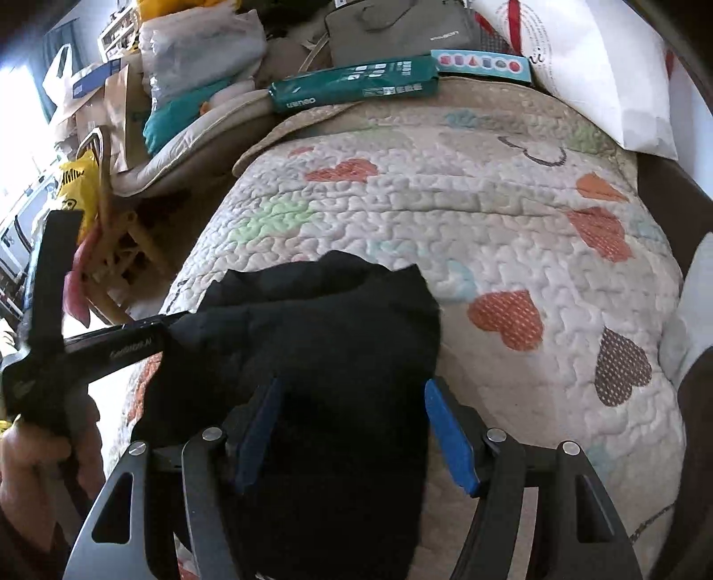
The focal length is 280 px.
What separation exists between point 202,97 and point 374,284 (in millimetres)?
685

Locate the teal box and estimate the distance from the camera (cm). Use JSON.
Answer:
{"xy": [354, 83], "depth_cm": 36.9}

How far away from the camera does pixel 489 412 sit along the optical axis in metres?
0.155

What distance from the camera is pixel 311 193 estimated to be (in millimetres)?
306

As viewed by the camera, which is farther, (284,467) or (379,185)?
(379,185)

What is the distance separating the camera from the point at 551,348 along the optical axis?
16.8cm

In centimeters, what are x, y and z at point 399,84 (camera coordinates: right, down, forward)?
(8.0, -38.4, 35.1)

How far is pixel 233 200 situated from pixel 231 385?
1.031ft

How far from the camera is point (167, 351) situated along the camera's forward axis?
14.3 cm

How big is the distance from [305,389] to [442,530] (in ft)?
0.395

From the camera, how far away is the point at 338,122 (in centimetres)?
42.9

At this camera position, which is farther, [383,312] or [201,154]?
[201,154]

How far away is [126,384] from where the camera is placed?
0.230 meters

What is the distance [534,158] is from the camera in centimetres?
28.6

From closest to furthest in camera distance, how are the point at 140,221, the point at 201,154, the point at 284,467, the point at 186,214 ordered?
the point at 284,467 → the point at 201,154 → the point at 140,221 → the point at 186,214

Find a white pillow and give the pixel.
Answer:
(592,75)

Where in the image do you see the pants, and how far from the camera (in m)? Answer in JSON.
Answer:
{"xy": [321, 339], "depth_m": 0.141}

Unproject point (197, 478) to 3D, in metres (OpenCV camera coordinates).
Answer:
(-0.040, 0.044, 0.052)

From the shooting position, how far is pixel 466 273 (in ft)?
0.717

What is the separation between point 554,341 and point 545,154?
1.029 feet
